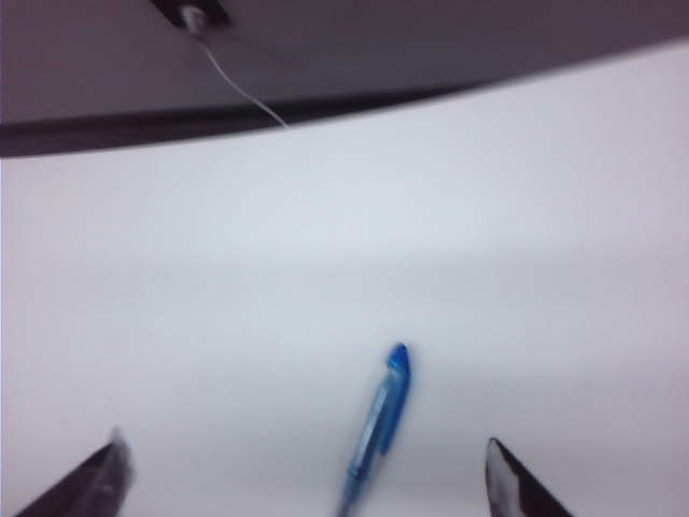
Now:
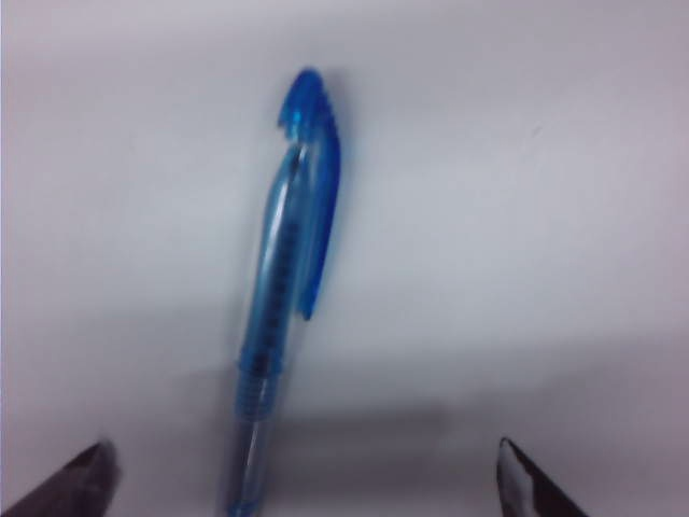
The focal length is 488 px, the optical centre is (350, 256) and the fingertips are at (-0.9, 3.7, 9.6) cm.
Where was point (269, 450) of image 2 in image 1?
out of view
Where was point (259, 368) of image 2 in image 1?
[358, 475]
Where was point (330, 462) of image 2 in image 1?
out of view
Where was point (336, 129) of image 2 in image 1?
[409, 368]
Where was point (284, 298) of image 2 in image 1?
[375, 441]
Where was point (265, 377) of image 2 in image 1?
[360, 480]
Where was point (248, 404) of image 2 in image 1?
[350, 494]
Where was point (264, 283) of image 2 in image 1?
[368, 433]
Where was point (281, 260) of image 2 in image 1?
[377, 422]
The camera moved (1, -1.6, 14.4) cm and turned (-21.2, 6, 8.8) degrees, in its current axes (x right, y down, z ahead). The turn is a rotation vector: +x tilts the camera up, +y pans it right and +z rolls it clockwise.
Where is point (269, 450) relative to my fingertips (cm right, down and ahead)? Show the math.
Match in image 1: out of view, so can't triangulate
Depth by eye: about 13.7 cm
Right of the camera = (x - centre x) * depth / focal length = (269 - 350) * 13.7 / 488 = -2.3 cm
Down from the camera = (y - centre y) * depth / focal length = (450 - 256) * 13.7 / 488 = 5.4 cm
From the fingertips = (right, down, depth) - fingertips = (-2.3, 5.4, 13.7) - (-0.9, 3.7, 9.6) = (-1.4, 1.7, 4.1) cm
If I closed now, would that point be between the fingertips? no
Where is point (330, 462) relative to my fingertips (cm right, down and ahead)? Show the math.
Match in image 1: out of view, so can't triangulate
Depth by eye: about 13.6 cm
Right of the camera = (x - centre x) * depth / focal length = (330 - 350) * 13.6 / 488 = -0.6 cm
Down from the camera = (y - centre y) * depth / focal length = (462 - 256) * 13.6 / 488 = 5.7 cm
From the fingertips = (right, down, depth) - fingertips = (-0.6, 5.7, 13.6) - (-0.9, 3.7, 9.6) = (0.3, 2.0, 4.0) cm
If I closed now, would that point be between the fingertips? no
